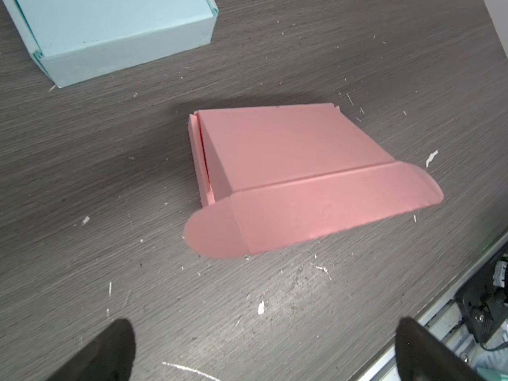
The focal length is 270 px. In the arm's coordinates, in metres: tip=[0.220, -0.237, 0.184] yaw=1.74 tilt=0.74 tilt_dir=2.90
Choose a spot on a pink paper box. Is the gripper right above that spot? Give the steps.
Pink paper box: at (298, 179)
Where the gripper would land: (196, 276)
Offset right in the image ~ 0.051 m
Offset up in the image ~ 0.068 m
Image right, in the arm's axes = (cos(yaw), sin(yaw)) = (cos(1.74), sin(1.74)) = (-0.168, 0.986)
Image up, in the arm's axes = (-sin(yaw), cos(yaw)) = (-0.986, -0.168)
Move = offset right * image right + offset up * image up = 0.051 * (-0.168, 0.986) + 0.068 * (-0.986, -0.168) = (-0.076, 0.039) m
Target = tip + move = (0.220, -0.237) + (-0.076, 0.039) = (0.144, -0.198) m
Length of the move = sqrt((-0.076)**2 + 0.039**2) = 0.085 m
Lined up (within 0.02 m)? 0.085 >= 0.02, so no
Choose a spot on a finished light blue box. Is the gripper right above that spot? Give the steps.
Finished light blue box: at (105, 9)
Where the gripper would land: (196, 276)
Offset right in the image ~ -0.086 m
Offset up in the image ~ 0.200 m
Image right, in the arm's axes = (cos(yaw), sin(yaw)) = (cos(1.74), sin(1.74)) = (-0.168, 0.986)
Image up, in the arm's axes = (-sin(yaw), cos(yaw)) = (-0.986, -0.168)
Move = offset right * image right + offset up * image up = -0.086 * (-0.168, 0.986) + 0.200 * (-0.986, -0.168) = (-0.183, -0.118) m
Target = tip + move = (0.220, -0.237) + (-0.183, -0.118) = (0.037, -0.355) m
Length of the move = sqrt((-0.183)**2 + (-0.118)**2) = 0.218 m
Lined up (within 0.02 m)? 0.218 >= 0.02, so no
